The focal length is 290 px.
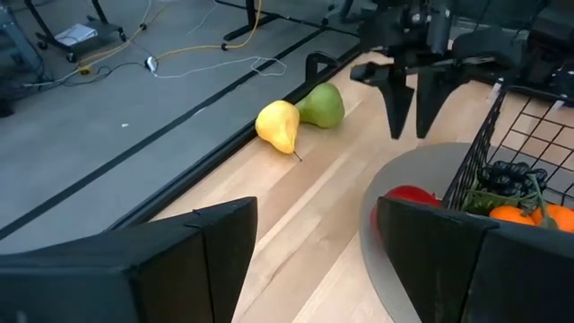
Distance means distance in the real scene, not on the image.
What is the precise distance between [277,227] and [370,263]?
5.45 inches

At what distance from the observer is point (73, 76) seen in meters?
2.590

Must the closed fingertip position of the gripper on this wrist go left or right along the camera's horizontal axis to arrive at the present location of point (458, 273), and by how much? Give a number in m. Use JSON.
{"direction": "right", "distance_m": 0.026}

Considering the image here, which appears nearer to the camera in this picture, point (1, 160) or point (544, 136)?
point (544, 136)

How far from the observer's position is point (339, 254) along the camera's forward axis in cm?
39.7

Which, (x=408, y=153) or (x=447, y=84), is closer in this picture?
(x=447, y=84)

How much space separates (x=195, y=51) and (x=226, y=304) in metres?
3.240

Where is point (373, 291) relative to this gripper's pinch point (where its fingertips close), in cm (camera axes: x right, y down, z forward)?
(9.4, 13.7, 25.0)

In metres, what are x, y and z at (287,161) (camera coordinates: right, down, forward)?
(-0.005, -0.006, 0.535)

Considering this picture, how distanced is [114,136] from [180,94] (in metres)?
0.619

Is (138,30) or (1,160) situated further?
(138,30)

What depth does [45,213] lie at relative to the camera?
1.507 meters

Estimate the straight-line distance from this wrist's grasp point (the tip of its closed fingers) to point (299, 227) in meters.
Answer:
0.328

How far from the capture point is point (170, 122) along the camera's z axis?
2.067 metres

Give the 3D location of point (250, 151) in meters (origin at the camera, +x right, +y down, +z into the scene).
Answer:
(-0.075, -0.027, 0.556)

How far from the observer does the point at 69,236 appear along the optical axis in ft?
4.615

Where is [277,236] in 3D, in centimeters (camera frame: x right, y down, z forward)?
(-1.8, 10.2, 41.7)

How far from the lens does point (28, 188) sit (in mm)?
1633

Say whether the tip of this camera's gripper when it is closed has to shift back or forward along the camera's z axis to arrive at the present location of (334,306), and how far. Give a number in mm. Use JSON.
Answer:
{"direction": "forward", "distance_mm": 236}

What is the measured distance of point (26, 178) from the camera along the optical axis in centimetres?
169.0

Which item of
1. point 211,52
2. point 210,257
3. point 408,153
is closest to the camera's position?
point 210,257

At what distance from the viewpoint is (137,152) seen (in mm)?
1837

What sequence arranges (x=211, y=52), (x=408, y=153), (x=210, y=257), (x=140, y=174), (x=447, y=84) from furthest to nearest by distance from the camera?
1. (x=211, y=52)
2. (x=140, y=174)
3. (x=408, y=153)
4. (x=447, y=84)
5. (x=210, y=257)

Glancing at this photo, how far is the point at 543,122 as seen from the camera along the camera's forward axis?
1.886 feet

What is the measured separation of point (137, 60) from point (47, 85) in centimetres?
77.2

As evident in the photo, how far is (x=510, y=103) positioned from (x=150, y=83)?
2.569 meters

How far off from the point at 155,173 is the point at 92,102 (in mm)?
1101
